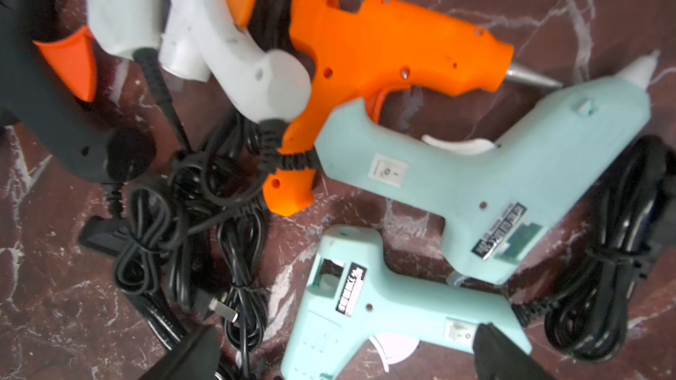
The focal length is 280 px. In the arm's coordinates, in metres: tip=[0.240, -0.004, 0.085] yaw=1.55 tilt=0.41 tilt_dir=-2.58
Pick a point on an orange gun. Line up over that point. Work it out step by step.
Orange gun: pixel (383, 44)
Where the gripper would land: (369, 268)
Offset right in the picture ~ 0.005 m
Offset up in the picture ~ 0.103 m
Picture right, in the arm's axes = (cos(yaw), sin(yaw)) = (cos(1.55), sin(1.55)) = (0.021, 1.000)
Picture up, in the arm's axes = (-sin(yaw), cos(yaw)) = (-1.000, 0.021)
Move = offset right * picture right + offset up * picture up = 0.005 * (0.021, 1.000) + 0.103 * (-1.000, 0.021) = (-0.103, 0.007) m
Goal = tip + move = (0.240, -0.004) + (-0.103, 0.007) = (0.137, 0.003) m
Distance to move = sqrt((-0.103)**2 + 0.007**2) = 0.103 m
Already lined up (within 0.02 m)? 0.103 >= 0.02, so no
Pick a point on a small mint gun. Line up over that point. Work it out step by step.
Small mint gun: pixel (383, 314)
Where the gripper would land: (369, 268)
Offset right in the picture ~ 0.007 m
Offset up in the picture ~ -0.024 m
Picture right, in the arm's axes = (cos(yaw), sin(yaw)) = (cos(1.55), sin(1.55)) = (0.021, 1.000)
Picture up, in the arm's axes = (-sin(yaw), cos(yaw)) = (-1.000, 0.021)
Move = offset right * picture right + offset up * picture up = 0.007 * (0.021, 1.000) + (-0.024) * (-1.000, 0.021) = (0.024, 0.006) m
Goal = tip + move = (0.240, -0.004) + (0.024, 0.006) = (0.264, 0.002) m
Distance to move = sqrt(0.024**2 + 0.006**2) = 0.025 m
Already lined up (within 0.02 m)? 0.025 >= 0.02, so no
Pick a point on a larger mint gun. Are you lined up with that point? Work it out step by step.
Larger mint gun: pixel (492, 174)
Where the gripper would land: (369, 268)
Offset right in the picture ~ 0.054 m
Offset up in the picture ~ 0.049 m
Picture right, in the arm's axes = (cos(yaw), sin(yaw)) = (cos(1.55), sin(1.55)) = (0.021, 1.000)
Picture up, in the arm's axes = (-sin(yaw), cos(yaw)) = (-1.000, 0.021)
Move = offset right * picture right + offset up * picture up = 0.054 * (0.021, 1.000) + 0.049 * (-1.000, 0.021) = (-0.048, 0.055) m
Goal = tip + move = (0.240, -0.004) + (-0.048, 0.055) = (0.192, 0.051) m
Distance to move = sqrt((-0.048)**2 + 0.055**2) = 0.073 m
Lined up (within 0.02 m)? 0.073 >= 0.02, so no
